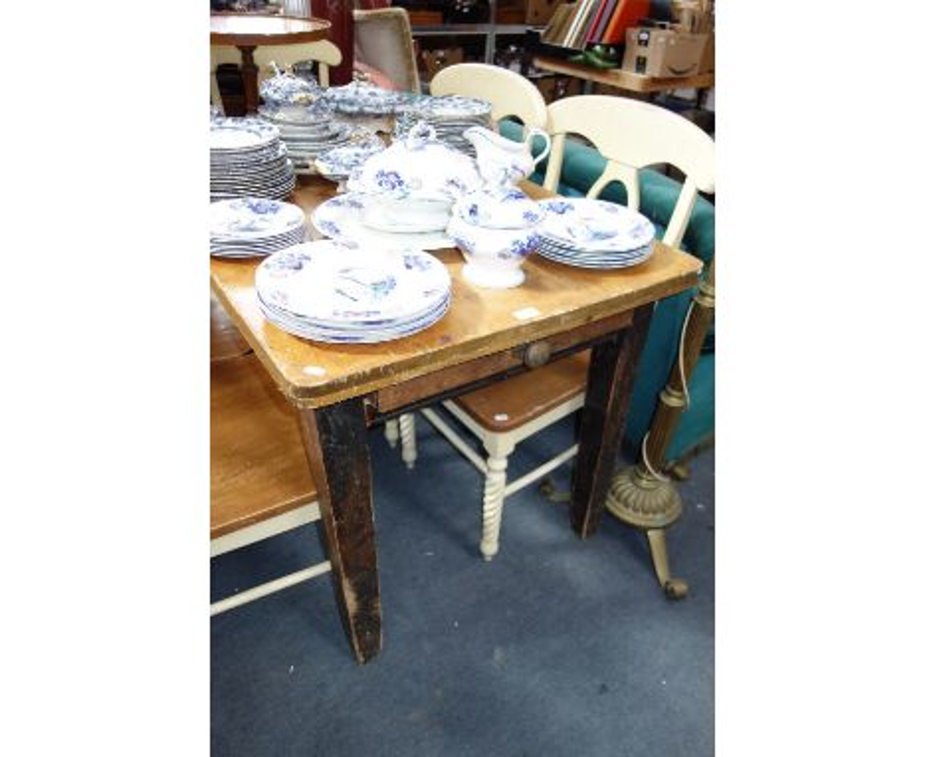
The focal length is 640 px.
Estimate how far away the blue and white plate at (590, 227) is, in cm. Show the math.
Edge pixels: (541, 217), (655, 232)
Real span ≈ 18.8 cm
Apparent span = √((655 - 541)² + (232 - 217)²) = 115 px
Depth = focal length × real span / apparent span = 640 × 18.8 / 115 = 104.6 cm
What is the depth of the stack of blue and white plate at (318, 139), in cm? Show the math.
Edge pixels: (261, 106), (312, 173)
Real span ≈ 17.1 cm
Apparent span = √((312 - 261)² + (173 - 106)²) = 84 px
Depth = focal length × real span / apparent span = 640 × 17.1 / 84 = 130.3 cm
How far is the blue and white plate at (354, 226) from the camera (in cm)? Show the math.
Edge pixels: (310, 220), (450, 238)
Real span ≈ 22.2 cm
Apparent span = √((450 - 310)² + (238 - 220)²) = 141 px
Depth = focal length × real span / apparent span = 640 × 22.2 / 141 = 100.8 cm
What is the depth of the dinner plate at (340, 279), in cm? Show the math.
Edge pixels: (254, 284), (450, 284)
Real span ≈ 24.9 cm
Apparent span = 450 - 254 = 196 px
Depth = focal length × real span / apparent span = 640 × 24.9 / 196 = 81.3 cm
